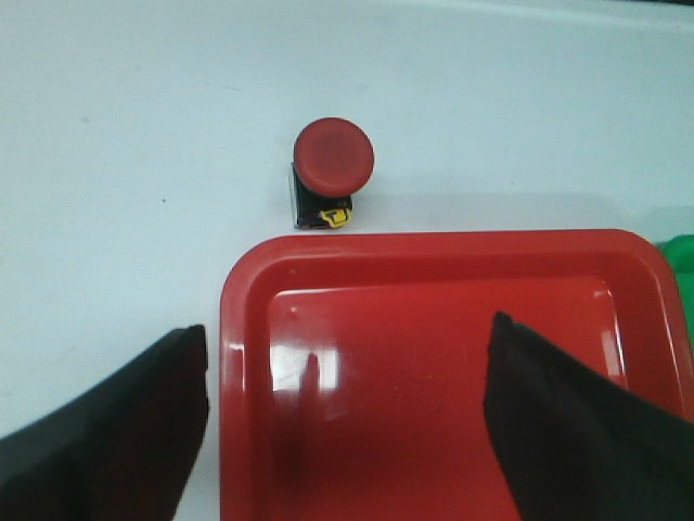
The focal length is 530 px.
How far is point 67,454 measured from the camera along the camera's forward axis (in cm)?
6.7

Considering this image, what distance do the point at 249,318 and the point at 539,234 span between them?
0.17 metres

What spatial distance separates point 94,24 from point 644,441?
0.35 meters

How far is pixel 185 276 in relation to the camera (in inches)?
11.71

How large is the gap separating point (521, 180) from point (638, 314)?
0.11m

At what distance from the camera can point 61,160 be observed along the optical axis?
30.0cm

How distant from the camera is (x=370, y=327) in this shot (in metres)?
0.31

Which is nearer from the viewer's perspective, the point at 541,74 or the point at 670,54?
the point at 541,74

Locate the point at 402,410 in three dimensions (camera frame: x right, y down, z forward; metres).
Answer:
(0.031, 0.098, 0.301)

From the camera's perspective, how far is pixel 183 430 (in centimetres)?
10.3

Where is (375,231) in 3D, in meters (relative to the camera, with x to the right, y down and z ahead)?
(0.017, -0.003, 0.324)

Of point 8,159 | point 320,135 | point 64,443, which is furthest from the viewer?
point 8,159

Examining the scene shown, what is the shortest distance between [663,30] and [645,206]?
0.485 ft

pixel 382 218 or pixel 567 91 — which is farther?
pixel 567 91

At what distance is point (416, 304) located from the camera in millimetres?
318

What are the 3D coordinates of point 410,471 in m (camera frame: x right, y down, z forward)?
(0.034, 0.129, 0.294)

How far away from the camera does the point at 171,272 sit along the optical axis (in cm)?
29.7

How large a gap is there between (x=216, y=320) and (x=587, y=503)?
24.1cm

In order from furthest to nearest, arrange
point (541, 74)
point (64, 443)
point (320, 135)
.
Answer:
point (541, 74), point (320, 135), point (64, 443)

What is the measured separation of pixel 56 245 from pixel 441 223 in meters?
0.22

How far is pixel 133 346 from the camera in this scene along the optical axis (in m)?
0.28

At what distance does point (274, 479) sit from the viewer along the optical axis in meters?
0.28

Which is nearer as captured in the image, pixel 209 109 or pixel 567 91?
pixel 209 109
